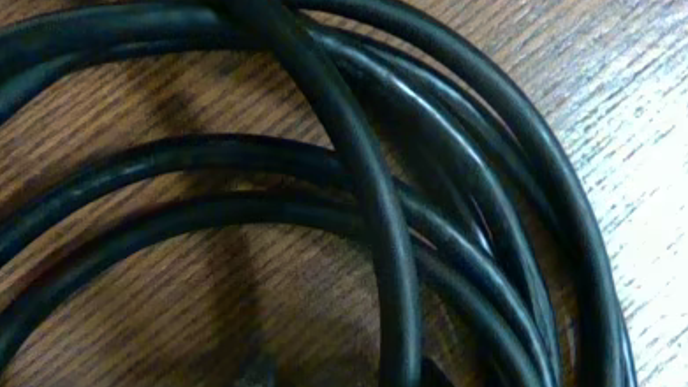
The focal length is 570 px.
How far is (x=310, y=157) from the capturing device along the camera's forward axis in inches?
3.84

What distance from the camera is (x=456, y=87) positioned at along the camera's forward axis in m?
0.098

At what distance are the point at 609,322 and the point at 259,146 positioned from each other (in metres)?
0.068

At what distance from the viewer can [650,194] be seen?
0.368ft

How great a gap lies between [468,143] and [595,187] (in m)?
0.033

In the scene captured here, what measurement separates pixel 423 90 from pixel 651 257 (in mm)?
59

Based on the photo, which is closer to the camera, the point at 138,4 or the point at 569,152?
the point at 138,4

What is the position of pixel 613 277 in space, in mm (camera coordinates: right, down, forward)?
(48, 15, 100)

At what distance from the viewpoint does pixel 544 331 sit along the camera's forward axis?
3.85 inches

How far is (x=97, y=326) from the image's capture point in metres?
0.097

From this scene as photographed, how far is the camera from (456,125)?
0.313 ft

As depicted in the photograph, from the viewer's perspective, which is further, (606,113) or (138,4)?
(606,113)

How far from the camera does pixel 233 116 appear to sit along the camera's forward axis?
0.332 feet

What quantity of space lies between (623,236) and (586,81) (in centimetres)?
3.1

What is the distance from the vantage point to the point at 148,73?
0.099 m

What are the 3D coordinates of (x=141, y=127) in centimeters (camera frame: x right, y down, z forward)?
(-3.5, -1.1, 9.9)

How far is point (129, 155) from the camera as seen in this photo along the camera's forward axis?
0.314 ft

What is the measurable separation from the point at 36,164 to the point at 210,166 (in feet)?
0.096

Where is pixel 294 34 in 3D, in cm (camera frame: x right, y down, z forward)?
(-0.7, -2.2, 7.9)
